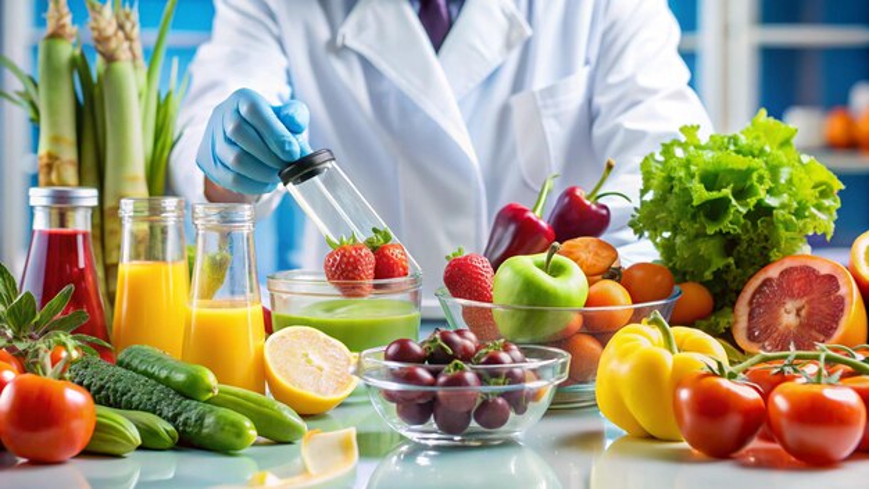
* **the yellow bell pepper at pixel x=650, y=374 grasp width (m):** 0.1
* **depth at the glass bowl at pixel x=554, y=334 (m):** 1.3
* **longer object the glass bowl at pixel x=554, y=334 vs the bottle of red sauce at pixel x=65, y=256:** glass bowl
